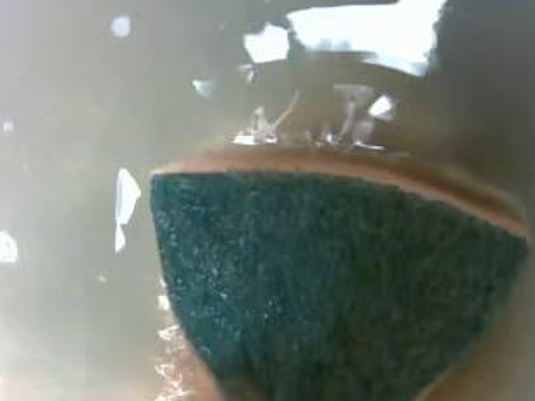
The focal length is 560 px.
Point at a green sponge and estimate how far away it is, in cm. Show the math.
Location: (343, 262)
Edge pixels: (152, 207), (416, 394)
Span in the image = sqrt((416 - 152)^2 + (394 - 207)^2) = 324 px
True span ≈ 5.1 cm
Depth = focal length * true span / span in the image = 560 * 5.1 / 324 = 8.8 cm
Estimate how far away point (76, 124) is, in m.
0.102
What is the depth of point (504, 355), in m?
0.103
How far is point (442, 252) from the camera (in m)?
0.087
